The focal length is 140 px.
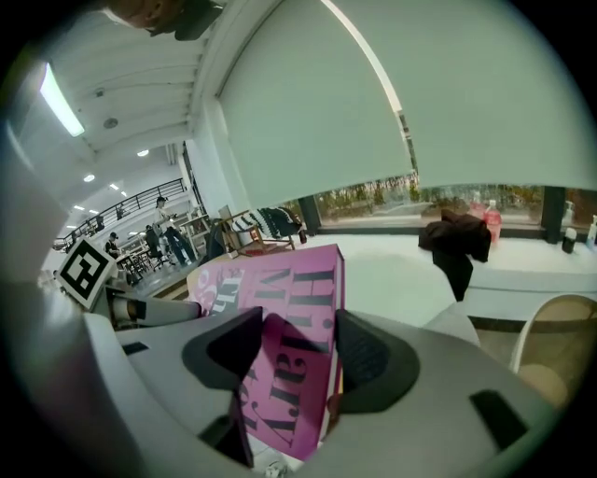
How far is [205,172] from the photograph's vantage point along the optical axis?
2.105 m

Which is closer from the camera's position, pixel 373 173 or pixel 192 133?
pixel 373 173

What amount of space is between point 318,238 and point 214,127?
6.469ft

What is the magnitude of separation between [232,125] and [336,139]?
1.461 m

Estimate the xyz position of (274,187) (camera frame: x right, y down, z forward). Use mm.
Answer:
(-258, -506, 1293)

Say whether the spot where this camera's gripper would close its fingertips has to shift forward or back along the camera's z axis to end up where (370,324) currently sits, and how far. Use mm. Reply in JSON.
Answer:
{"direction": "back", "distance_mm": 32}

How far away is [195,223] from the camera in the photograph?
7.840ft

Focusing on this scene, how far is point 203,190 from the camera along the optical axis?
106.50 inches

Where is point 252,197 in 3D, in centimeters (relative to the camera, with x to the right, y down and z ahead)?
(-62.3, -53.5, 168.4)

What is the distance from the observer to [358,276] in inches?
22.61

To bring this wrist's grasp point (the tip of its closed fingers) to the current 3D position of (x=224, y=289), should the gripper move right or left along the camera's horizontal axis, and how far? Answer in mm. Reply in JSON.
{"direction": "left", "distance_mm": 81}

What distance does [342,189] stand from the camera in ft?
3.371

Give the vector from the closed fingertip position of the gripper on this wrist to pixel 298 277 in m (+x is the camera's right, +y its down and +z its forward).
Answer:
(0.005, -0.021, 0.010)

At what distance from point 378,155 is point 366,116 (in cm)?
21.7

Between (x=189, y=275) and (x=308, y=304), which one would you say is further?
(x=189, y=275)

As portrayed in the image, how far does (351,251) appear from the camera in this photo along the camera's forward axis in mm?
803

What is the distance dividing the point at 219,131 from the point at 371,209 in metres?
2.062

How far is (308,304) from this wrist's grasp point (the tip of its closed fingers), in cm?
1.3

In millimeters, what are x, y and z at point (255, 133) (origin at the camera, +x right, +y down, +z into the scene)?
(-454, -1035, 1147)

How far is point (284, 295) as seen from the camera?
0.374ft

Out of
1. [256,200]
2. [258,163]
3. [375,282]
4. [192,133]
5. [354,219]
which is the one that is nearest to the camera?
[375,282]

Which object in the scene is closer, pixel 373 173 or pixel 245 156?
pixel 373 173

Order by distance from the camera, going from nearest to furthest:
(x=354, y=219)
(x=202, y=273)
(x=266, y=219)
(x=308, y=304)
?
(x=308, y=304)
(x=202, y=273)
(x=266, y=219)
(x=354, y=219)

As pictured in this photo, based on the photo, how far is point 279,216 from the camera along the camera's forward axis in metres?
0.947

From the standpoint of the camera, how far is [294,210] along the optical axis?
4.495 ft

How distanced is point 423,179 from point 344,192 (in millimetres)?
590

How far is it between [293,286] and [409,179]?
3.046 ft
